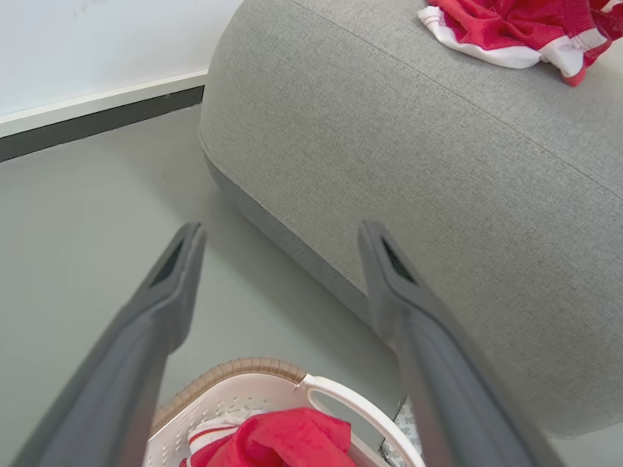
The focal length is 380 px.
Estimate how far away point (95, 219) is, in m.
0.504
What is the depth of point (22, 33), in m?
0.445
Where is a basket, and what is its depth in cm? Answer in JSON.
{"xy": [250, 384], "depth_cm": 28.5}
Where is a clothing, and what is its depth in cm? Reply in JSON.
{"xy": [298, 438], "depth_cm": 23.1}
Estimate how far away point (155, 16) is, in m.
0.568
